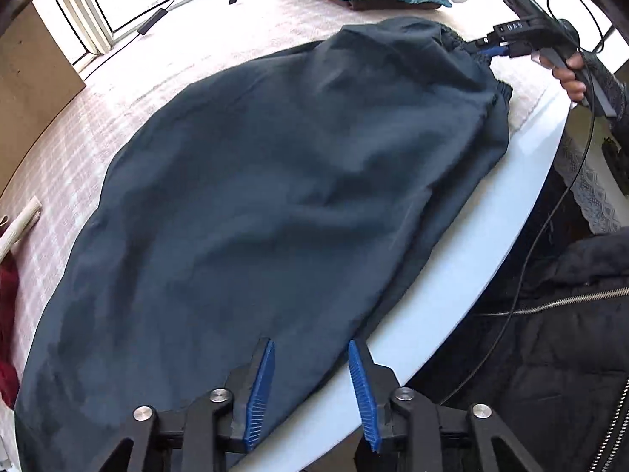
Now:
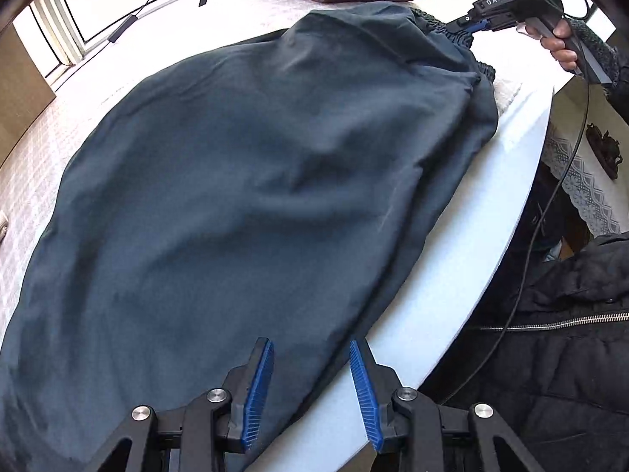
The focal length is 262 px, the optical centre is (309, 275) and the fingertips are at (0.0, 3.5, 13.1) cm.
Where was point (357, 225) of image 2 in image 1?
[374, 238]
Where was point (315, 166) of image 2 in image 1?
[343, 183]
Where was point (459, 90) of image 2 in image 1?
[474, 114]
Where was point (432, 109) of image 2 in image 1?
[448, 133]
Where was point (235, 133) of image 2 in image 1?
[274, 147]
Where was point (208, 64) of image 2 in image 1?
[250, 76]
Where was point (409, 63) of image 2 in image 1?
[431, 85]
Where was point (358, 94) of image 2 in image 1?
[383, 116]
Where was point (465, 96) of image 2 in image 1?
[479, 121]
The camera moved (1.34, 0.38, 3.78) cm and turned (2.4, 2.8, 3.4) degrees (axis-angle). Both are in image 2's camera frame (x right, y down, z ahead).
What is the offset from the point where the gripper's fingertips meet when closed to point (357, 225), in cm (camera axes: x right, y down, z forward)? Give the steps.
Same point in image 1: (374, 238)
Lens distortion: too large to triangulate
Depth ~ 13.7 cm
Right of the camera = (x - centre x) * depth / focal length = (357 - 309) * 13.7 / 262 = 2.5 cm
Down from the camera = (y - centre y) * depth / focal length = (225 - 275) * 13.7 / 262 = -2.6 cm
Offset = (right, down, depth) - fingertips = (2.5, -2.6, 13.7) - (0.0, 3.5, 13.1) = (2.5, -6.1, 0.6) cm
Between the fingers? no
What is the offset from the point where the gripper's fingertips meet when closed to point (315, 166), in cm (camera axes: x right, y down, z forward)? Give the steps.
Same point in image 1: (343, 183)
Lens distortion: small
Without the rotation = (343, 183) rotated by (-2.4, -2.8, -3.4) degrees = (325, 194)
Disparity in y = 194 - 166 = 28 px
Pixels from centre = 194 - 275 = -81 px
Depth = (focal length * move down - pixels from centre * move ahead) / disparity = (262 * 0.38 - (-81) * 3.78) / 28 = (99.56 - (-306.18)) / 28 = 405.74 / 28 = 14.5 cm
Right of the camera ~ 0.3 cm
Down from the camera ~ -6.4 cm
Offset = (right, down, depth) - fingertips = (0.3, -6.4, 14.5) - (0.0, 3.5, 13.1) = (0.3, -9.9, 1.4) cm
Between the fingers? no
